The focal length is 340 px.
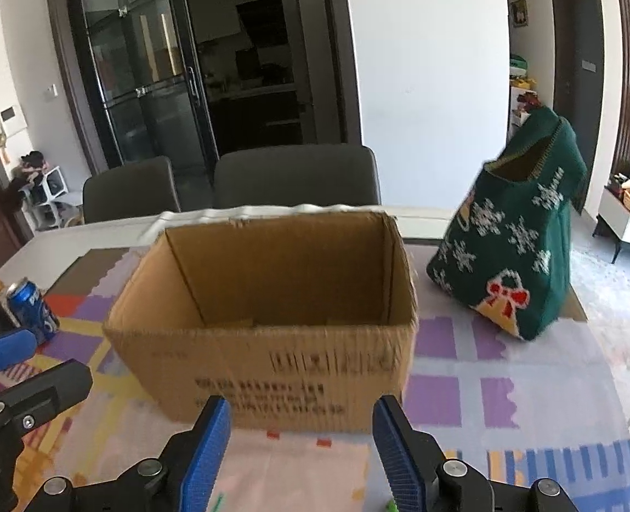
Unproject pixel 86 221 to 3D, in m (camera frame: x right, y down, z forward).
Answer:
(-0.726, -0.142, 0.909)

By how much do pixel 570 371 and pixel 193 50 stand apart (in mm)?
1707

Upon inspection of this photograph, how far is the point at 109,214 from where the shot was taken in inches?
35.05

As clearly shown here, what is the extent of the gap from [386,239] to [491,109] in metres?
1.167

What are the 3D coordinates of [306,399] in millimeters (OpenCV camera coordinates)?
(-6, 109, 241)

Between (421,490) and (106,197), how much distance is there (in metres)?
1.083

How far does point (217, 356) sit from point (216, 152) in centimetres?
155.8

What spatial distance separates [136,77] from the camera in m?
1.424

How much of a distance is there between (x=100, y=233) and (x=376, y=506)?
860mm

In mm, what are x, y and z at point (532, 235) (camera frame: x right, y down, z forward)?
(220, -29, 293)

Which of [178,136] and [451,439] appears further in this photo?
[178,136]

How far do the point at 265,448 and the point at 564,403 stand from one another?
318 mm

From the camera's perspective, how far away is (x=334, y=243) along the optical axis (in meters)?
0.324

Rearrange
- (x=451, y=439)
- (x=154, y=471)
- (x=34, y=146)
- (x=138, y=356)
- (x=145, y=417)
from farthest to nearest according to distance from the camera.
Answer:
1. (x=34, y=146)
2. (x=145, y=417)
3. (x=451, y=439)
4. (x=138, y=356)
5. (x=154, y=471)

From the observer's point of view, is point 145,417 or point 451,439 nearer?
point 451,439

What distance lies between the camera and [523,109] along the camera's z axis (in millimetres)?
2672

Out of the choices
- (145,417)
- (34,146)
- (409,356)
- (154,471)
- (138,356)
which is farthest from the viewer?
(34,146)

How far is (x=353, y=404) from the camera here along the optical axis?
0.240m

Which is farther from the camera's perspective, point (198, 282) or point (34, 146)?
point (34, 146)

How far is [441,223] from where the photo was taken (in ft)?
1.936

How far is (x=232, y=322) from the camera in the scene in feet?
1.313

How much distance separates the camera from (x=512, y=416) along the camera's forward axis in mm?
266

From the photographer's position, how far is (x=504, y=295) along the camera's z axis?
32.4 centimetres
